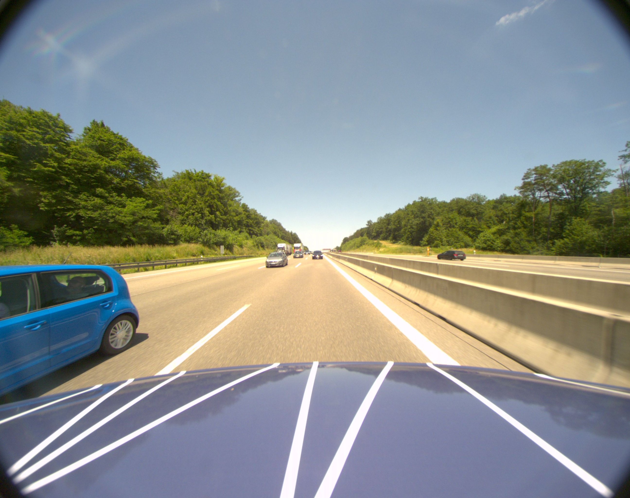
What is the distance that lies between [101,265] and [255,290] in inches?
833

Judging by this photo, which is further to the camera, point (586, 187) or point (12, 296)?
point (586, 187)

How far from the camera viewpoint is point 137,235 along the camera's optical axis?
33.6 metres

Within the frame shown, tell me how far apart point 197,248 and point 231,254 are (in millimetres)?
12344

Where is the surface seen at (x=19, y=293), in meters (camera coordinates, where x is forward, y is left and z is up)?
(2.48, 3.33, -0.47)

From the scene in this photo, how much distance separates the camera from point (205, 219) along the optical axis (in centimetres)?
4983

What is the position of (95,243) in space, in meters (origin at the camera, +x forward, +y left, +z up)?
(28.00, 27.97, 1.03)

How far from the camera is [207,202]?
192 ft

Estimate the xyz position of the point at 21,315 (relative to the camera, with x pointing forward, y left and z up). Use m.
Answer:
(2.62, 3.49, -0.76)

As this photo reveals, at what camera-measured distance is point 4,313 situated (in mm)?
2769

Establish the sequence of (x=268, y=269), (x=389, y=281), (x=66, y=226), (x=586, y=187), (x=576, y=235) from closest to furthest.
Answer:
(x=389, y=281) → (x=268, y=269) → (x=66, y=226) → (x=576, y=235) → (x=586, y=187)

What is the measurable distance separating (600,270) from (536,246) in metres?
45.4

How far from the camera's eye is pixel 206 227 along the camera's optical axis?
1981 inches

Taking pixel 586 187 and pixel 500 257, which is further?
pixel 586 187

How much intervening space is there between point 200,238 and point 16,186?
22.0 metres

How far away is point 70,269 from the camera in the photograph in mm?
15553

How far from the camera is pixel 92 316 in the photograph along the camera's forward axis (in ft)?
10.1

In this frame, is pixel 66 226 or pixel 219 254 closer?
pixel 66 226

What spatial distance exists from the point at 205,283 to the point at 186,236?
3709 centimetres

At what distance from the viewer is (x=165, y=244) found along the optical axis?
3901cm

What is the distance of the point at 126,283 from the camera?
3.89 m

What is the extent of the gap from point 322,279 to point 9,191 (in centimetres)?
3508

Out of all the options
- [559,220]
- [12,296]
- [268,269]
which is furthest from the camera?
[559,220]
